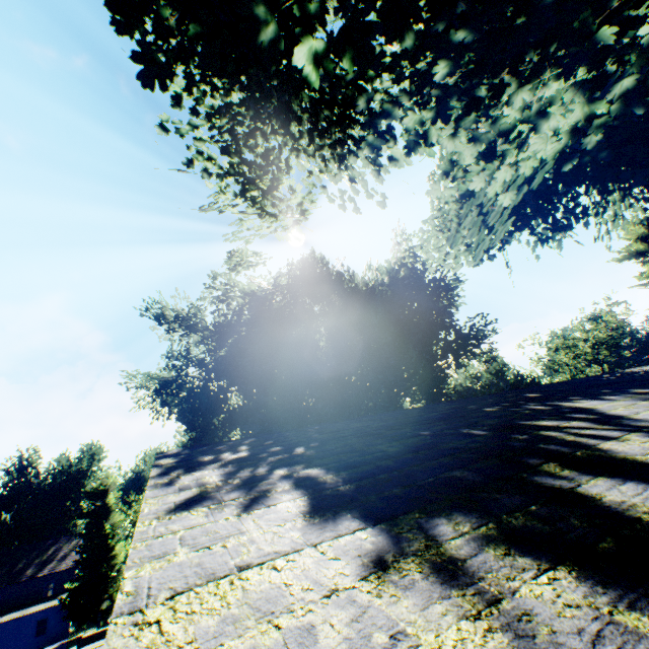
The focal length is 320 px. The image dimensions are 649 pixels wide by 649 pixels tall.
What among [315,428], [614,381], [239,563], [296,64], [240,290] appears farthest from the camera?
[240,290]

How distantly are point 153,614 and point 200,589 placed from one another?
0.53 feet

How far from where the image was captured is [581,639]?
791mm

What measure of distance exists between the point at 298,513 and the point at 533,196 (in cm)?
1124

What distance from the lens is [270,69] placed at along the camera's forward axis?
5.34 metres

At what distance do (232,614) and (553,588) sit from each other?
3.30 ft

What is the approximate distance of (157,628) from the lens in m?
1.04

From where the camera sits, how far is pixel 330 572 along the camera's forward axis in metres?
1.23

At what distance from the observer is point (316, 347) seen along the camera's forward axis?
67.8ft

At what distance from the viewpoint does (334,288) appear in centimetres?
2203

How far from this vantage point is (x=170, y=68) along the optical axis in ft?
16.4

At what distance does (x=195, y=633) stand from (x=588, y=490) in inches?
74.4

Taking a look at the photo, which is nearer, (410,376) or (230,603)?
(230,603)

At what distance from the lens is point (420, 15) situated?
12.1 feet

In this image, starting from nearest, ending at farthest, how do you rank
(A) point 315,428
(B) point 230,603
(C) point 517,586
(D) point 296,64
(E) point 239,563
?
(C) point 517,586
(B) point 230,603
(E) point 239,563
(D) point 296,64
(A) point 315,428

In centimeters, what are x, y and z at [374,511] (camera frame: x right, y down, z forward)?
(27, 102, 177)

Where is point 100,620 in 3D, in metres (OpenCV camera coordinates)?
(-24.42, 32.28, 35.44)

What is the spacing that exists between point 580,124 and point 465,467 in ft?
18.3

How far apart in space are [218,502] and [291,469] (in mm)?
892

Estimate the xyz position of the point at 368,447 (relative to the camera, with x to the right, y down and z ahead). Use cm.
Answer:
(50, 139, 365)

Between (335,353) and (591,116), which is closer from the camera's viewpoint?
(591,116)

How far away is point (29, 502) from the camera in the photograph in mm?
59000

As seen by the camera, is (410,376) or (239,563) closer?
(239,563)
